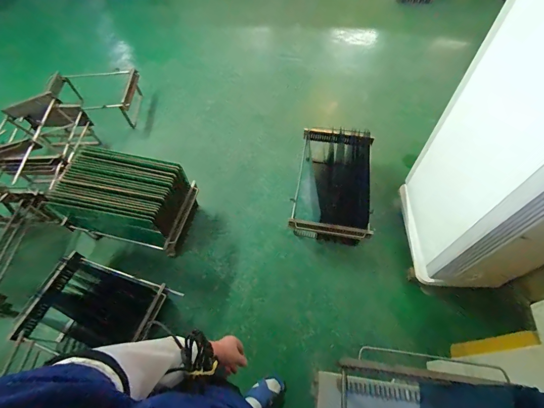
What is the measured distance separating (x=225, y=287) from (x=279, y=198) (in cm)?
62.0

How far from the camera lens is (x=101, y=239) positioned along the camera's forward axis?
69.50 inches

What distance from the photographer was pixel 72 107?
6.361 feet

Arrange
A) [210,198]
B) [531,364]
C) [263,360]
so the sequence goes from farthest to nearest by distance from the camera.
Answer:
[210,198], [263,360], [531,364]

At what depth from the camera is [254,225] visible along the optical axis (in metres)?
1.758

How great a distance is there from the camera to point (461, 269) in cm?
132.7

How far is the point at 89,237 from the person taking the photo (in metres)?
1.738

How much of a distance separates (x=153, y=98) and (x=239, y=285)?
1.851 m

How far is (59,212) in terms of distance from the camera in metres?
1.627

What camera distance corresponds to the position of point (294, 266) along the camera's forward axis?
1.539 meters

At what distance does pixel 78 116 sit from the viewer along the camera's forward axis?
79.09 inches

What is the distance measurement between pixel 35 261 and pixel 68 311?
413 millimetres

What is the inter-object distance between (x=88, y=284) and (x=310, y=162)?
4.746ft

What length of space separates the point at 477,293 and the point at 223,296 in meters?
1.266

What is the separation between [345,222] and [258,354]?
0.818 metres

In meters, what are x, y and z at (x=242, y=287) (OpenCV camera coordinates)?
(-0.152, 0.438, 1.531)

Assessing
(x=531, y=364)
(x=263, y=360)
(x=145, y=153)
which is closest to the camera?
(x=531, y=364)

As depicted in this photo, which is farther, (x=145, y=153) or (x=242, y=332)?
(x=145, y=153)

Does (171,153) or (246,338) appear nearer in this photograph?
(246,338)

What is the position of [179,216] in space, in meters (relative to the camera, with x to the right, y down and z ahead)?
(-0.511, 0.068, 1.610)

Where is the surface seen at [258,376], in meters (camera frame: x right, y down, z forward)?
(-0.063, 0.813, 1.374)

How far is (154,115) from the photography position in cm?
242.8

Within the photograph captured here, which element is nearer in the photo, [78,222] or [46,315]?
[46,315]
